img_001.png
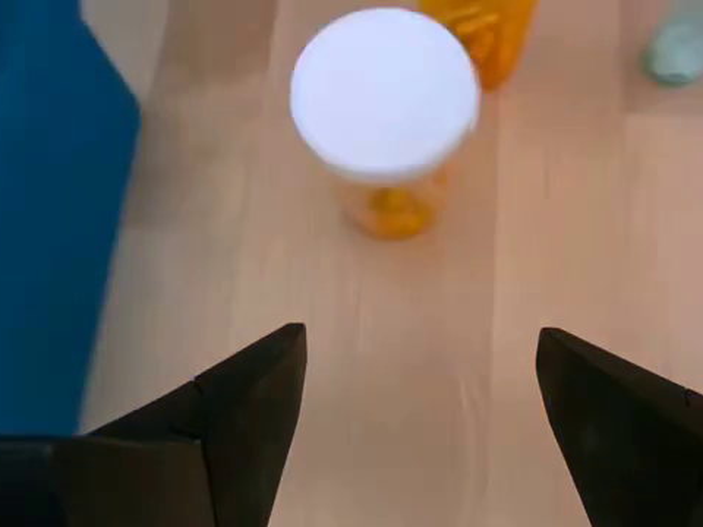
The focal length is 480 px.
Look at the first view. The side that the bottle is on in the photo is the right.
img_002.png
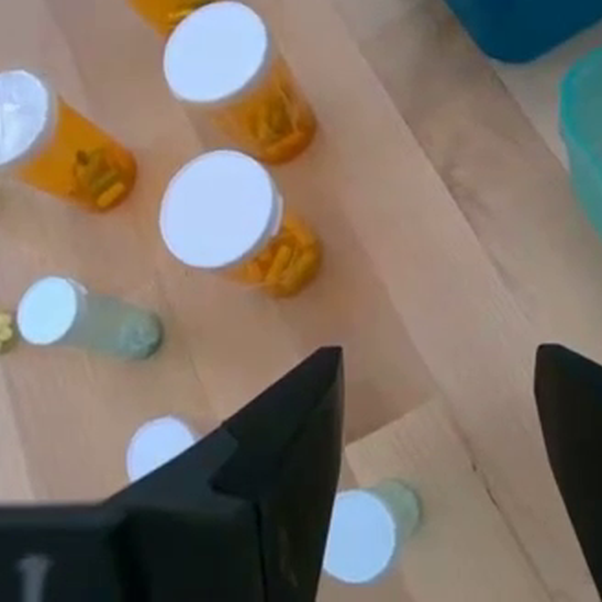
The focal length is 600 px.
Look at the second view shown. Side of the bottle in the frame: left.
